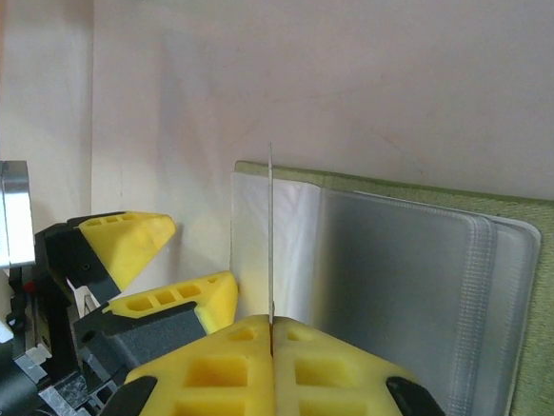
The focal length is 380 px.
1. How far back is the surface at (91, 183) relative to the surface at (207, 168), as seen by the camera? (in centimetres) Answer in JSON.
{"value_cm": 36.2}
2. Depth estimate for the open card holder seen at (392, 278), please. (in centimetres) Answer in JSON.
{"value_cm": 12.6}
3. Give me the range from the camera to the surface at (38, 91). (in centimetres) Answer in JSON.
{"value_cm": 57.1}
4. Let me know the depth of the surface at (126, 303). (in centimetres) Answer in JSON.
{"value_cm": 16.6}
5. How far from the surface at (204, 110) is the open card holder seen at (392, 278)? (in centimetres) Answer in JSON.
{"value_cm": 17.3}
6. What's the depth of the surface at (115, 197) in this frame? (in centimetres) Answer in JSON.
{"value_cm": 46.8}
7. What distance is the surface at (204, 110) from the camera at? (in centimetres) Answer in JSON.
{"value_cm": 24.7}
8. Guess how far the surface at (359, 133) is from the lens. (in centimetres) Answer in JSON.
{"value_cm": 13.9}
